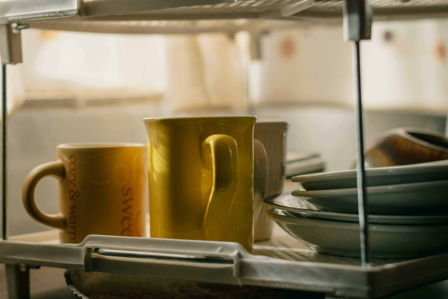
Looking at the picture, what's the actual width of the vertical metal rod at <361, 163>? Use cm.
Answer:
0.5
What's the camera's distance to the vertical metal rod at <361, 163>? Use cm.
Answer:
46.1
What is the longest dimension of the mug rim at <204, 117>? Use cm.
Answer:
9.6
I'm about to grab the yellow ceramic mug at <201, 178>. How wide is it? Use cm.
Answer:
8.9
How wide do my fingers need to spread to hold the beige mug at <93, 190>? Use cm.
Answer:
11.6
I'd like to know the width of the yellow mug handle at <221, 183>. Use cm.
Answer:
2.0
